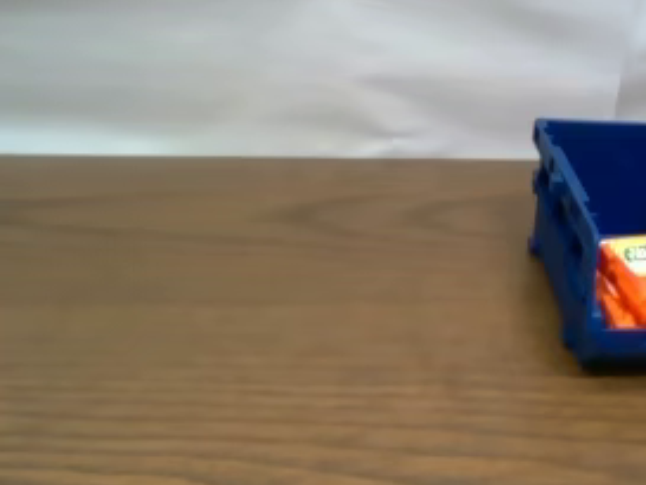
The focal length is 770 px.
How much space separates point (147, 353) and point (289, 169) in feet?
0.778

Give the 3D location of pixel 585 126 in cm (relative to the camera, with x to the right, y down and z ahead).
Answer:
(16.4, -7.3, 46.1)

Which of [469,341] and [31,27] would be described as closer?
[469,341]

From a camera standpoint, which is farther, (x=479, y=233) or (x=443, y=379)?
(x=479, y=233)

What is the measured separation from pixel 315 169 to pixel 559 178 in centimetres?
24.5

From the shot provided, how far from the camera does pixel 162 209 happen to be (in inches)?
21.97

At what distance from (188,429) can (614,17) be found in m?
0.422

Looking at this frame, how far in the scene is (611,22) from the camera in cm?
55.5

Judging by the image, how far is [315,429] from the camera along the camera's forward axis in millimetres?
358

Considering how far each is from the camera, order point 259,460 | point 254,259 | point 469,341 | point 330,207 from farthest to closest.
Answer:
point 330,207 → point 254,259 → point 469,341 → point 259,460

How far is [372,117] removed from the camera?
60.8 centimetres

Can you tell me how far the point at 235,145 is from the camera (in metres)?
0.629

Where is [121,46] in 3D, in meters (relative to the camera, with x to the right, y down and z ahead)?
(-0.143, -0.143, 0.599)

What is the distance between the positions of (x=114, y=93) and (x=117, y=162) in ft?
0.171

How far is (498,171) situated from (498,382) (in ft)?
0.855

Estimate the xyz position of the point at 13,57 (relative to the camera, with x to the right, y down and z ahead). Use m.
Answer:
(-0.222, -0.134, 0.612)

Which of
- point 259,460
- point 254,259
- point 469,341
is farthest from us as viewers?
point 254,259

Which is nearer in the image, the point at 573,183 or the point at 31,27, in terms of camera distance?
the point at 573,183

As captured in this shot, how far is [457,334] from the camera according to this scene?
0.416 m

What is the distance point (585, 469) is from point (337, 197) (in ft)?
0.976

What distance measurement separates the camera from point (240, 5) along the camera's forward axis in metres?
0.576

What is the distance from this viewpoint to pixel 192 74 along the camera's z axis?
605 millimetres

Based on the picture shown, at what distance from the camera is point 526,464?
0.328 meters
